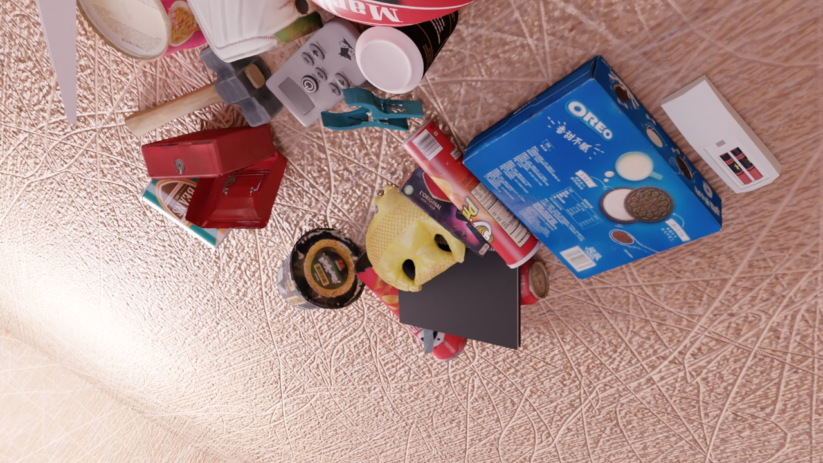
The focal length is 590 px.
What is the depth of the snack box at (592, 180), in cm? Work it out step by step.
Edges: (528, 101), (656, 253)
Actual size across the line of sight ≈ 23.4 cm
Apparent size = sqrt((656 - 528)^2 + (253 - 101)^2) = 199 px
Depth = focal length * actual size / apparent size = 590 * 23.4 / 199 = 69.4 cm
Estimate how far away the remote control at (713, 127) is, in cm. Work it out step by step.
Edges: (679, 88), (763, 186)
Actual size across the line of sight ≈ 13.4 cm
Apparent size = sqrt((763 - 679)^2 + (186 - 88)^2) = 129 px
Depth = focal length * actual size / apparent size = 590 * 13.4 / 129 = 61.3 cm
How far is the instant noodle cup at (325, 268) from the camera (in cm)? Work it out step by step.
Edges: (278, 283), (363, 284)
Actual size across the line of sight ≈ 14.6 cm
Apparent size = sqrt((363 - 278)^2 + (284 - 283)^2) = 85 px
Depth = focal length * actual size / apparent size = 590 * 14.6 / 85 = 101.3 cm
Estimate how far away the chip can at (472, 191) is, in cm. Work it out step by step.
Edges: (415, 131), (530, 259)
Actual size across the line of sight ≈ 22.1 cm
Apparent size = sqrt((530 - 415)^2 + (259 - 131)^2) = 172 px
Depth = focal length * actual size / apparent size = 590 * 22.1 / 172 = 75.8 cm
